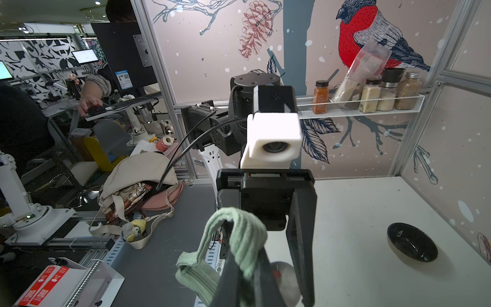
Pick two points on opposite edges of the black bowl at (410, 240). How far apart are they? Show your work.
True size ≈ 8.7 cm
Opposite edges: (405, 254), (420, 229)
Size in the image = sqrt((420 - 405)^2 + (254 - 229)^2) = 29 px
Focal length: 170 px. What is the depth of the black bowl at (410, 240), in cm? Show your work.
Distance = focal length * true size / size in the image = 170 * 8.7 / 29 = 51.0 cm
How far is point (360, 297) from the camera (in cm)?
46.6
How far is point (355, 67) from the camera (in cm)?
56.2
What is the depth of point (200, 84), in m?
0.71
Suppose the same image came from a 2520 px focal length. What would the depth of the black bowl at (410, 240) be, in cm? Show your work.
Distance = focal length * true size / size in the image = 2520 * 8.7 / 29 = 756.0 cm
